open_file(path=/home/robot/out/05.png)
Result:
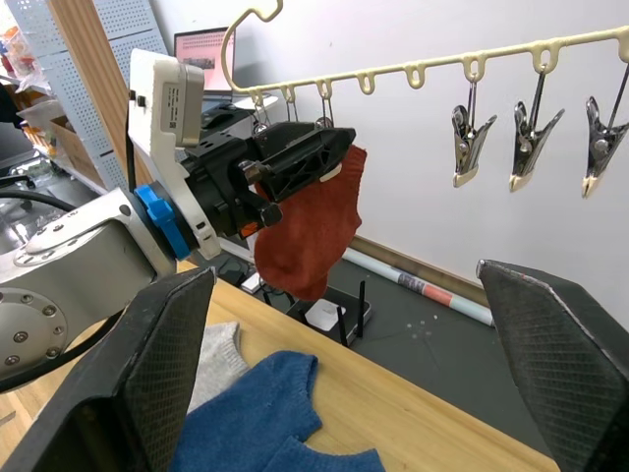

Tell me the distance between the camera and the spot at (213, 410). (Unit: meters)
0.336 meters.
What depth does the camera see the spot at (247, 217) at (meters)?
0.236 meters.
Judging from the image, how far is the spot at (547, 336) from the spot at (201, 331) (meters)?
0.076 meters.
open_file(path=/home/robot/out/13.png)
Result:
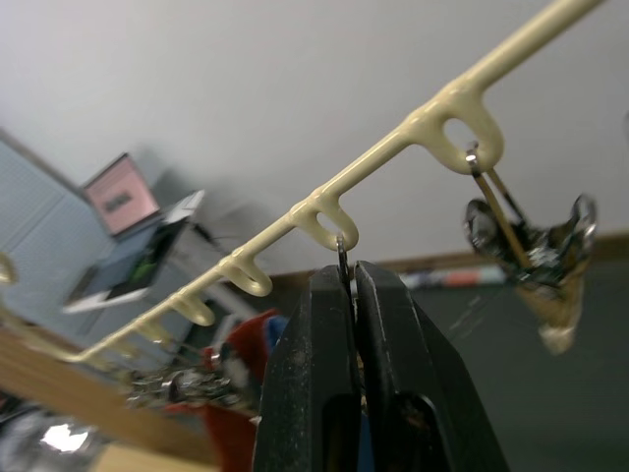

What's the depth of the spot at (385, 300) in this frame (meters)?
0.077 meters.
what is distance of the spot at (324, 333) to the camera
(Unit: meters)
0.068 meters.
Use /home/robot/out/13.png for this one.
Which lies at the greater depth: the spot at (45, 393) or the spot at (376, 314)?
The spot at (45, 393).
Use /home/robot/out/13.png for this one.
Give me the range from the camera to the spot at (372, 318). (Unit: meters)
0.075 meters.
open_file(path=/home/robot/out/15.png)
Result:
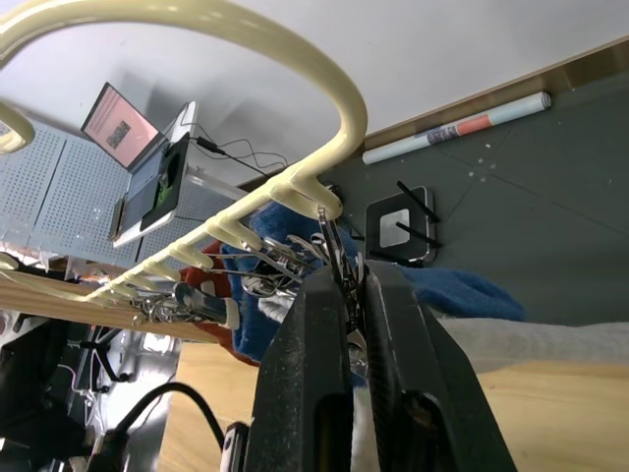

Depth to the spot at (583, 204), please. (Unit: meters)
0.856 meters.
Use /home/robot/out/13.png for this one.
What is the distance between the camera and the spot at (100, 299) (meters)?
1.045 meters.
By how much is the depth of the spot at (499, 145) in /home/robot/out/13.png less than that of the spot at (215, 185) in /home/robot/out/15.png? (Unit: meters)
1.097 meters.
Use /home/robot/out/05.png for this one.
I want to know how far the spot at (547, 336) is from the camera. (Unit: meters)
0.075 meters.
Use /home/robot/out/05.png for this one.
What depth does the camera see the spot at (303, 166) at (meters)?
0.243 meters.
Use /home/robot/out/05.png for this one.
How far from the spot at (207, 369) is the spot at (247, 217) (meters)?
0.209 meters.
